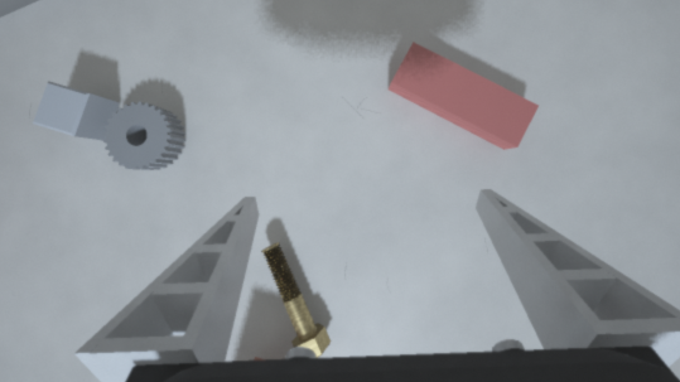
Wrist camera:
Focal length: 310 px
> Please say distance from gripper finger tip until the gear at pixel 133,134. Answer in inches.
6.4
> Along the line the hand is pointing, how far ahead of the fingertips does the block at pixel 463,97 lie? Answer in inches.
3.5
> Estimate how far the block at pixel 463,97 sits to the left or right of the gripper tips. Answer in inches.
right by 2.6
